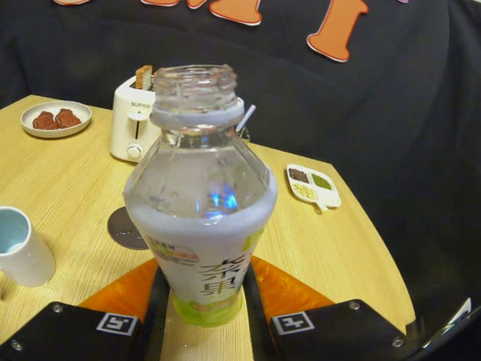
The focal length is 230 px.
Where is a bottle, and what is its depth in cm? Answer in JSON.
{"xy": [201, 195], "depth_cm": 7.4}
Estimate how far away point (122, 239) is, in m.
0.30
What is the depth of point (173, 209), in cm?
7.4
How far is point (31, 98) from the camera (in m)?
0.69
